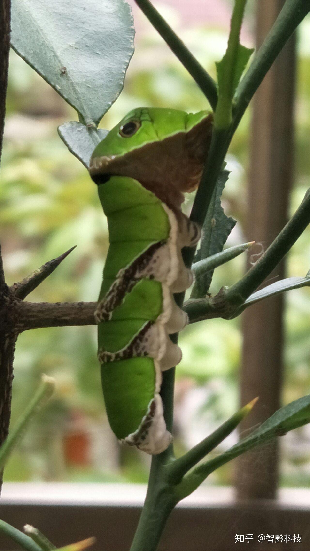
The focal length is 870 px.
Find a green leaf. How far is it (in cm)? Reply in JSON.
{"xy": [213, 235], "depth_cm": 11.8}
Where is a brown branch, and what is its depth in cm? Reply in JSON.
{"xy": [53, 314], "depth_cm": 10.3}
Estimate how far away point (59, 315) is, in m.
0.103
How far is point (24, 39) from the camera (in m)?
0.116
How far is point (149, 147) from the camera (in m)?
0.117
